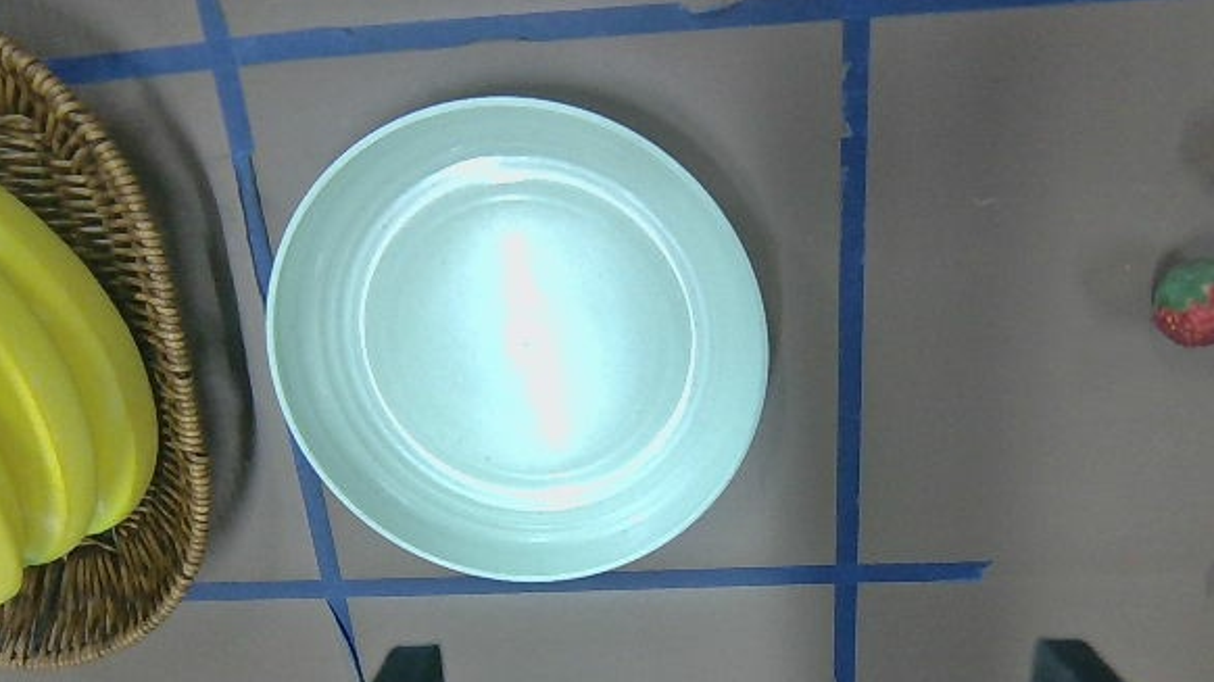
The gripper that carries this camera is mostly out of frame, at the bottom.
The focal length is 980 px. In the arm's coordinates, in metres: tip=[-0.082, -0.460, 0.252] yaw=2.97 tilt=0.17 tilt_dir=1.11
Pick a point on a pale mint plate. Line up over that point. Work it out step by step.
Pale mint plate: at (520, 343)
Where the gripper would land: (734, 312)
Gap right in the image ≈ -0.088 m
Gap up in the image ≈ -0.015 m
Image right, in the arm's axes = (cos(yaw), sin(yaw)) = (cos(2.97), sin(2.97)) = (-0.985, 0.171)
Image up, in the arm's axes = (-sin(yaw), cos(yaw)) = (-0.171, -0.985)
Move = gap right × image right + gap up × image up = -0.088 × (-0.985, 0.171) + (-0.015) × (-0.171, -0.985) = (0.089, 0.000) m
Target = tip + move = (-0.082, -0.460) + (0.089, 0.000) = (0.007, -0.460) m
Distance to move = √(0.089² + 0.000²) = 0.089 m
Lined up to begin with (within 0.02 m)? 0.089 ≥ 0.02, so no
